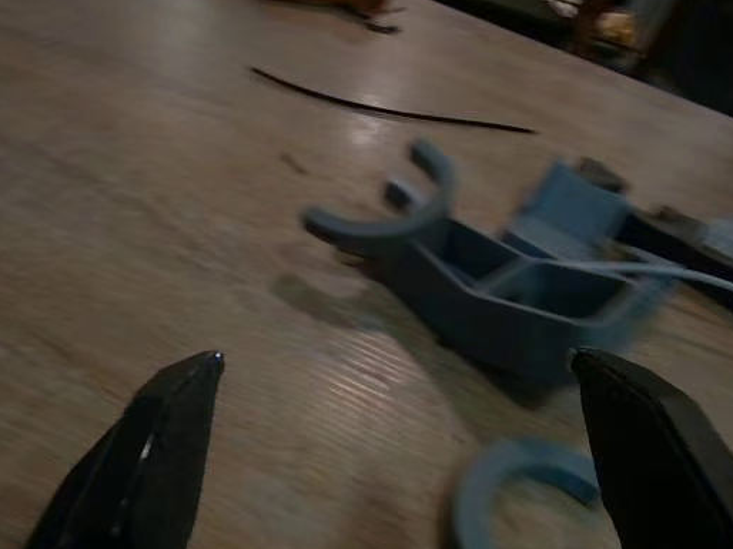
Okay, point <66, 491> versus point <462, 233>: which one's closer to the camera? -> Point <66, 491>, I think.
Next: point <374, 451> or point <223, 168>, which is closer to the camera? -> Point <374, 451> is closer to the camera.
Estimate depth: point <384, 186>. -> Somewhere near 29.8 centimeters.
Please tell me the depth of point <341, 506> as seen from the camera. -> Roughly 15.1 centimeters.
How far are point <462, 233> and point <66, 491> from each other? -> Estimated: 19.0 centimeters.
What's the z-distance of point <3, 26> from the camera? -> Close to 32.9 centimeters.
